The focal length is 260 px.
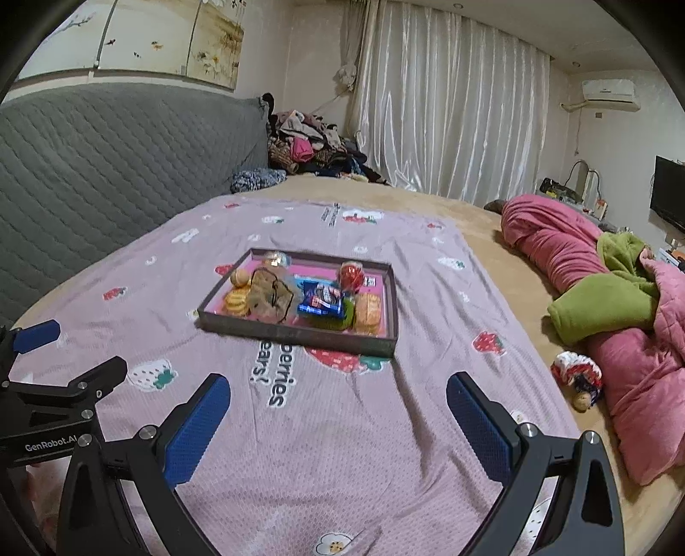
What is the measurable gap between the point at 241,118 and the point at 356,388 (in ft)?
5.347

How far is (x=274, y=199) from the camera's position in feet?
3.231

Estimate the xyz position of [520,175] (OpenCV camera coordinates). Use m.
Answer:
(2.082, -1.430, 2.254)

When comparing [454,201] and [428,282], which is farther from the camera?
[454,201]

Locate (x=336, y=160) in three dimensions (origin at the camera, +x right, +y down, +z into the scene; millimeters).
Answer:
(-30, -1062, 1820)

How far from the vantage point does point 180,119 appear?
2.472 feet

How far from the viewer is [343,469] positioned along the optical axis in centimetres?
21.3

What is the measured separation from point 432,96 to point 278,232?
2.461 metres

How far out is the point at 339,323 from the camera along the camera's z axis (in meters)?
0.390

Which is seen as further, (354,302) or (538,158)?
(538,158)

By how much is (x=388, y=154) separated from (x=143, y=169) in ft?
7.242

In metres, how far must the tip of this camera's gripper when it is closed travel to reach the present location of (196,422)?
0.075

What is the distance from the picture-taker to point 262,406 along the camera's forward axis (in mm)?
272

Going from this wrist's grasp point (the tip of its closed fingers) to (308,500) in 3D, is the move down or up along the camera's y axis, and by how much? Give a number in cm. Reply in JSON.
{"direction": "down", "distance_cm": 14.0}

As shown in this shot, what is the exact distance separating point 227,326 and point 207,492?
0.813 feet

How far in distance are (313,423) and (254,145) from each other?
5.548 feet

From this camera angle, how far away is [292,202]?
0.956 m

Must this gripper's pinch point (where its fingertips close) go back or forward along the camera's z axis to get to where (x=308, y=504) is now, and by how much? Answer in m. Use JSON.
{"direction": "forward", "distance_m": 0.048}

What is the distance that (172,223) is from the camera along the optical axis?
68.2cm

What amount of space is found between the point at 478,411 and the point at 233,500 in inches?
8.62

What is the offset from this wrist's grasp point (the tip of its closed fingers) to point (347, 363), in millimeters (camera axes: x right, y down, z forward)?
(9, 51, 221)

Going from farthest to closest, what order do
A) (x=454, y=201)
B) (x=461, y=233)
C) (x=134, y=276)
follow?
(x=454, y=201) > (x=461, y=233) > (x=134, y=276)

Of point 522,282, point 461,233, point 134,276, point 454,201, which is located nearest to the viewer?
point 134,276

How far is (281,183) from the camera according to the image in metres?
1.404

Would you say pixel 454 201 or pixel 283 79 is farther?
pixel 283 79

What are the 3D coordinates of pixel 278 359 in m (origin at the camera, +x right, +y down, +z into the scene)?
(-0.084, 0.083, 0.345)

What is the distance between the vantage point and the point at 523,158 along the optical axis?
2141mm
